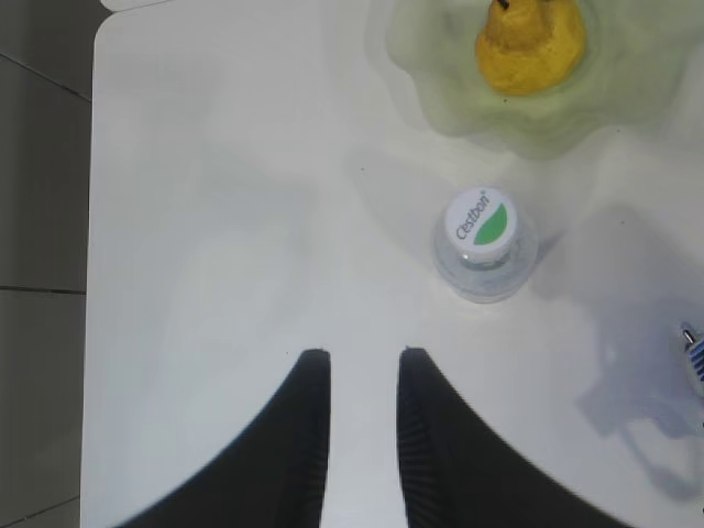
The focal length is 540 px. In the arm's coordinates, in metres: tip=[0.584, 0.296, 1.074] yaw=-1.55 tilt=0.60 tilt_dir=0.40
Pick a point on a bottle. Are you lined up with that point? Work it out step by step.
Bottle: at (485, 239)
Spot straight below the gripper: (454, 359)
Error right in the picture: about 0.026 m
Error up in the picture: about 0.055 m
Picture right, in the arm's axes = (cos(yaw), sin(yaw)) = (cos(-1.55), sin(-1.55)) = (0.021, -1.000)
Picture up, in the arm's axes = (-sin(yaw), cos(yaw)) = (1.000, 0.021)
Move = error right * picture right + error up * picture up = 0.026 * (0.021, -1.000) + 0.055 * (1.000, 0.021) = (0.056, -0.025) m
Target = tip + move = (0.584, 0.296) + (0.056, -0.025) = (0.640, 0.271) m
Length of the move = sqrt(0.056^2 + (-0.025)^2) = 0.061 m
Lined up (within 0.02 m)? 0.061 >= 0.02, so no
